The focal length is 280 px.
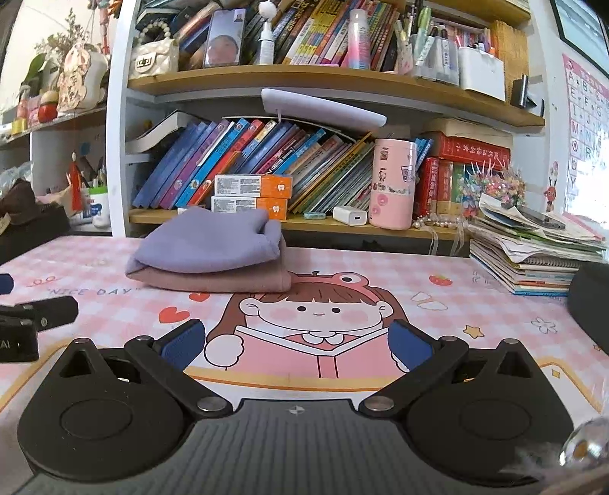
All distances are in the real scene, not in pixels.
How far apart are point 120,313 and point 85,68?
53.7 centimetres

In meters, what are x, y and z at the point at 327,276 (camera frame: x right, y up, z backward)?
(0.045, -0.031, -0.379)

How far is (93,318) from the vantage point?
24.0cm

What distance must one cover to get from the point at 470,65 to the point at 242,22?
44.7cm

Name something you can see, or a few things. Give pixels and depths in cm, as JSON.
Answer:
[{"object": "folded mauve garment", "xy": [213, 281], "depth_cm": 31.0}, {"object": "worktop", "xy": [476, 305], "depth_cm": 30.4}, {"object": "folded lavender garment", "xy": [206, 244], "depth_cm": 32.6}]

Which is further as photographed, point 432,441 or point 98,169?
point 98,169

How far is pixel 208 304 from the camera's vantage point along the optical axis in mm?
295

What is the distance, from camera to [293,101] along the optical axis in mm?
409

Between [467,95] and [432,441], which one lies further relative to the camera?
[467,95]

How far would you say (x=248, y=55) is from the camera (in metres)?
0.446

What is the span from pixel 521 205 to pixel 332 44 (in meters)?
0.539

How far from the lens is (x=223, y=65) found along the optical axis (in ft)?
1.422

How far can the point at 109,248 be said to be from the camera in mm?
443

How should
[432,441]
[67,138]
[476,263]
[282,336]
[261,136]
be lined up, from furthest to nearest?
[67,138], [261,136], [476,263], [282,336], [432,441]

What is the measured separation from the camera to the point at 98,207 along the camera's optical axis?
21.75 inches

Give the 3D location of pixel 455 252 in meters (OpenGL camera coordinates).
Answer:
(0.319, 0.003, -0.500)

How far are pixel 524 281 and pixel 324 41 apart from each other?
559mm

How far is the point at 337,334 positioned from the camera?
0.255 metres
